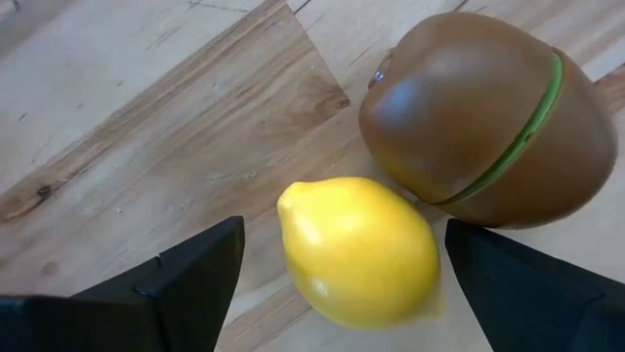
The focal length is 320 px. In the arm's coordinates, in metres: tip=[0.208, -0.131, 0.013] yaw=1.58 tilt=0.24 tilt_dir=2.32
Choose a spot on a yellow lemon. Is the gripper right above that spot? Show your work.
Yellow lemon: at (356, 248)
Going straight down, the gripper lands at: (343, 234)
Offset right in the image ≈ -0.003 m
Offset up in the image ≈ 0.005 m (measured parallel to the ground, though from here the point appears below the landing spot)
Image right, in the arm's axes = (cos(yaw), sin(yaw)) = (cos(1.58), sin(1.58)) = (-0.009, 1.000)
Image up, in the arm's axes = (-sin(yaw), cos(yaw)) = (-1.000, -0.009)
Move = offset right · image right + offset up · image up = -0.003 · (-0.009, 1.000) + 0.005 · (-1.000, -0.009) = (-0.005, -0.003) m
Goal = tip + move = (0.208, -0.131) + (-0.005, -0.003) = (0.203, -0.134) m
Length of the move = √((-0.005)² + (-0.003)²) = 0.006 m
Lined up (within 0.02 m)? 0.006 < 0.02, so yes
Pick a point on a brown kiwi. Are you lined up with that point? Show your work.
Brown kiwi: at (489, 116)
Going straight down, the gripper lands at: (343, 234)
Offset right in the image ≈ 0.025 m
Offset up in the image ≈ 0.039 m
Image right, in the arm's axes = (cos(yaw), sin(yaw)) = (cos(1.58), sin(1.58)) = (-0.009, 1.000)
Image up, in the arm's axes = (-sin(yaw), cos(yaw)) = (-1.000, -0.009)
Move = offset right · image right + offset up · image up = 0.025 · (-0.009, 1.000) + 0.039 · (-1.000, -0.009) = (-0.039, 0.025) m
Goal = tip + move = (0.208, -0.131) + (-0.039, 0.025) = (0.169, -0.106) m
Length of the move = √((-0.039)² + 0.025²) = 0.046 m
Lined up (within 0.02 m)? 0.046 ≥ 0.02, so no
